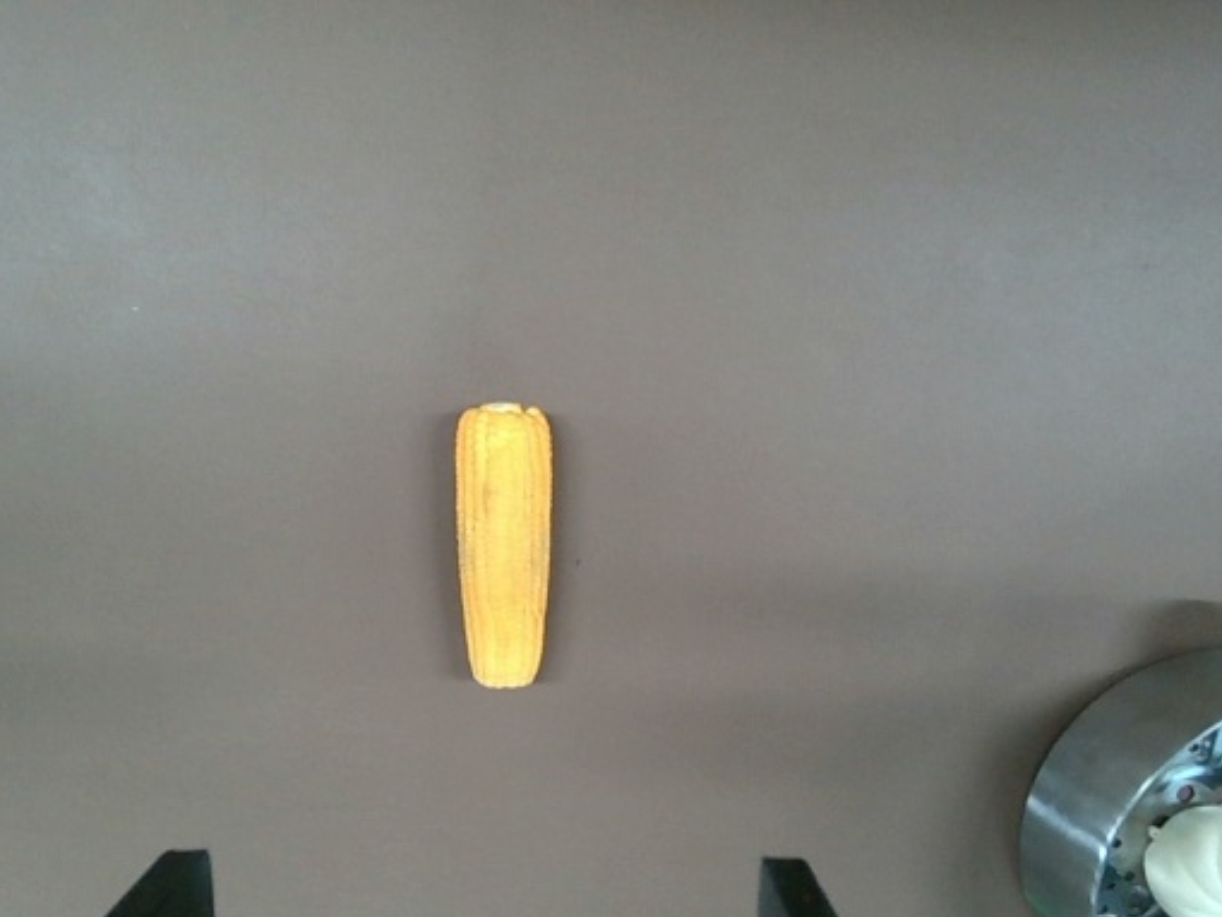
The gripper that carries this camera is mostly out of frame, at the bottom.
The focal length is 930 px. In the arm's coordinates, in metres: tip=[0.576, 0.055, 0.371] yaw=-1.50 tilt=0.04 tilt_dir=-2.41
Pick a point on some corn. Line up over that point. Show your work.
Corn: pixel (505, 440)
Spot straight below the gripper: (512, 562)
Error right in the picture: about -0.003 m
Error up in the picture: about 0.063 m
Picture right, in the arm's axes = (cos(yaw), sin(yaw)) = (cos(-1.50), sin(-1.50)) = (0.071, -0.997)
Picture up, in the arm's axes = (-sin(yaw), cos(yaw)) = (0.997, 0.071)
Move = error right * picture right + error up * picture up = -0.003 * (0.071, -0.997) + 0.063 * (0.997, 0.071) = (0.063, 0.007) m
Target = tip + move = (0.576, 0.055) + (0.063, 0.007) = (0.639, 0.062) m
Length of the move = sqrt(0.063^2 + 0.007^2) = 0.063 m
Lined up before the move (within 0.02 m)? 0.063 >= 0.02, so no
